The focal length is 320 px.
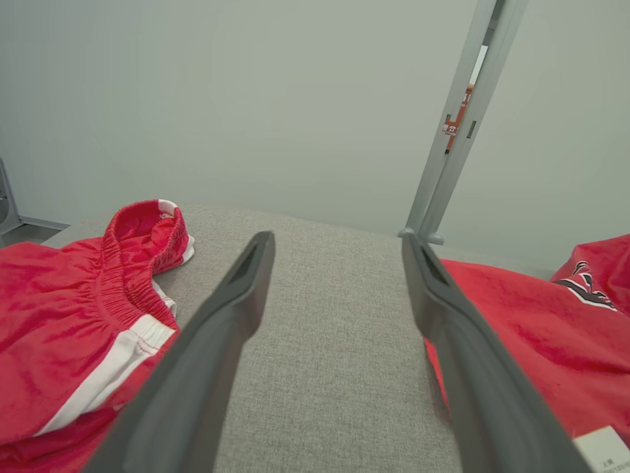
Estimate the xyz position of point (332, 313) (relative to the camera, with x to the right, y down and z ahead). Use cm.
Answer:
(1.6, 6.5, 27.8)

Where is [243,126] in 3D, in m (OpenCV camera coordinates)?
(-0.146, -0.230, 0.664)

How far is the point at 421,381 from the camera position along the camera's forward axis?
0.757ft

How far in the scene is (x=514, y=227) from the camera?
71.1 centimetres

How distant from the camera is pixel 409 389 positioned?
8.84 inches

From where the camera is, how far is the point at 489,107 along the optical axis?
595mm

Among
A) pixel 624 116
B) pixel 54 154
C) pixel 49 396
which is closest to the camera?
pixel 49 396

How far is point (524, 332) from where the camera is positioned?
0.238 metres

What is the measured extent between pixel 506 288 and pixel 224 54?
2.008ft

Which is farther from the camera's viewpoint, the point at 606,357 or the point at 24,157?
the point at 24,157

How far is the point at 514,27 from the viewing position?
52.5cm

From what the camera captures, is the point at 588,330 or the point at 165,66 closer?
the point at 588,330

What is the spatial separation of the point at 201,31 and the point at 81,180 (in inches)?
18.06

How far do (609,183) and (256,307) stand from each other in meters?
0.862

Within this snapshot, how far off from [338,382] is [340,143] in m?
0.528

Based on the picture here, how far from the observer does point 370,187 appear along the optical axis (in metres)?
0.700

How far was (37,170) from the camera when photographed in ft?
2.502

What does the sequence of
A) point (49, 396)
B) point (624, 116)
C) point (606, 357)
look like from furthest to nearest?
1. point (624, 116)
2. point (606, 357)
3. point (49, 396)

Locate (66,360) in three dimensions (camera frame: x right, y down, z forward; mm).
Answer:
(-127, 64, 168)

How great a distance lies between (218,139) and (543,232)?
76.0 centimetres

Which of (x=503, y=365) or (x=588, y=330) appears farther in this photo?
(x=588, y=330)

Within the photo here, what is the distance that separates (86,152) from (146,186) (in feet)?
0.483

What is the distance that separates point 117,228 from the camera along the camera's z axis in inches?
11.20
